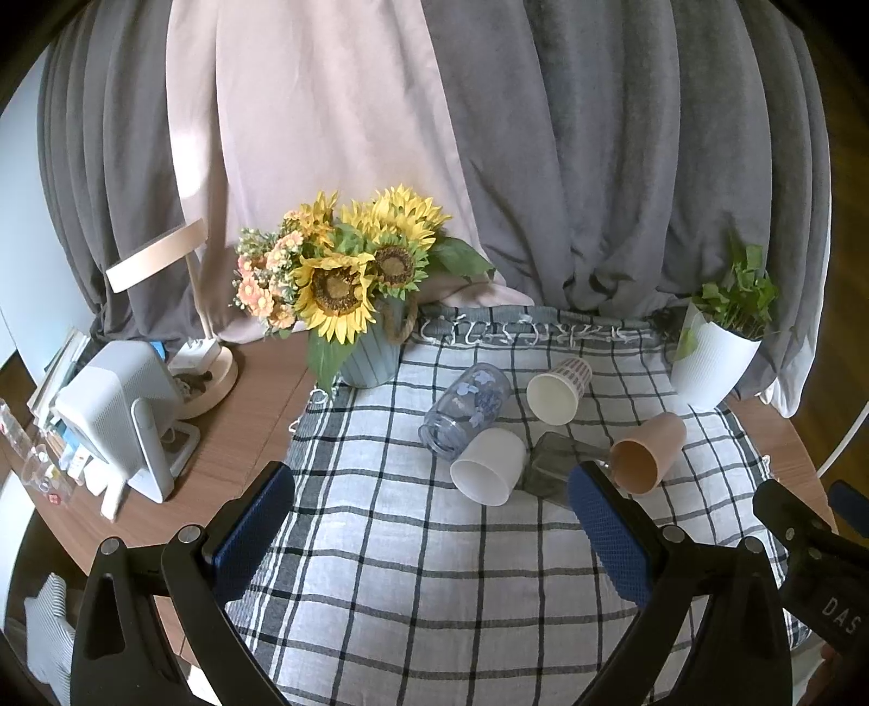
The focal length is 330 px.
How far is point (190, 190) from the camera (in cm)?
41.7
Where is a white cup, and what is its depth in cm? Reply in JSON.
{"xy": [487, 471], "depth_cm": 30.6}
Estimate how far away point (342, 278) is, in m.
0.307
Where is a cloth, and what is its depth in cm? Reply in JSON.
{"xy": [394, 589], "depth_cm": 26.8}
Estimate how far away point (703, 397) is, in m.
0.395
